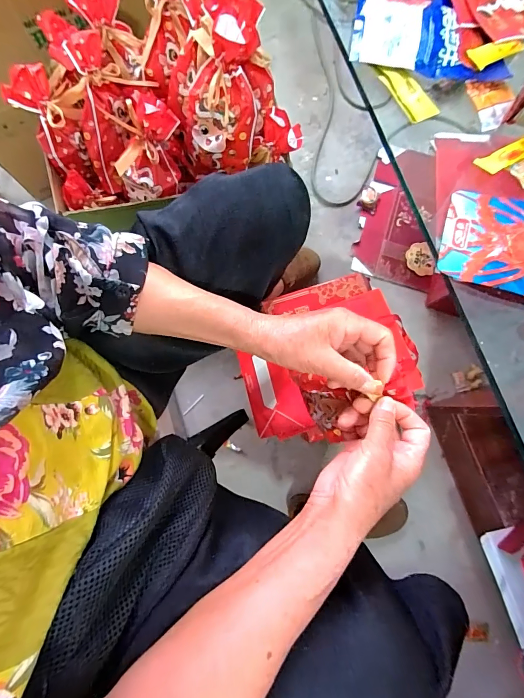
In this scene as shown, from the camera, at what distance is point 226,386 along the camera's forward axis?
787 millimetres

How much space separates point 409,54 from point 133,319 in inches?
16.14

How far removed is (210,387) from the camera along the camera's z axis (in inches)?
30.90

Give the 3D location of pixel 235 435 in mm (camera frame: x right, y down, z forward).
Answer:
(-60, 196, 770)

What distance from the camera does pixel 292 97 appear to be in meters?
0.943

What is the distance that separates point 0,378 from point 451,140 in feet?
2.818

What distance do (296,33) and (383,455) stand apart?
4.082 feet

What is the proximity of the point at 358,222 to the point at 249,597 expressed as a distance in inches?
32.68

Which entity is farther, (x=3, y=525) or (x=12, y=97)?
(x=12, y=97)

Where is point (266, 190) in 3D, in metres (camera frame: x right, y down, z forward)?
(0.004, -0.150, 0.311)

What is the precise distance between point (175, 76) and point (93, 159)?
17.8 cm

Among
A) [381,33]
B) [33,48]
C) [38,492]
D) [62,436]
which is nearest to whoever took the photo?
[38,492]

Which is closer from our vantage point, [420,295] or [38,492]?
[38,492]

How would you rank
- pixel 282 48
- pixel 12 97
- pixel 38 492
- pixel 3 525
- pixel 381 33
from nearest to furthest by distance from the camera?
pixel 3 525, pixel 38 492, pixel 381 33, pixel 12 97, pixel 282 48

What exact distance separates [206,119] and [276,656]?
0.599 meters

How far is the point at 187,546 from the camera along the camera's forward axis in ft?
1.070

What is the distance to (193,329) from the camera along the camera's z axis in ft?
1.022

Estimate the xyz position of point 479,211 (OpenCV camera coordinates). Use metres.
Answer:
(0.223, -0.142, 0.345)

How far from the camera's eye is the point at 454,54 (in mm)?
368

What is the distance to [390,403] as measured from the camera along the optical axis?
0.317 m

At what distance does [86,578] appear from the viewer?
285 mm

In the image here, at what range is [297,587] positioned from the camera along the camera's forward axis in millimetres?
251

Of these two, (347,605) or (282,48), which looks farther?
(282,48)
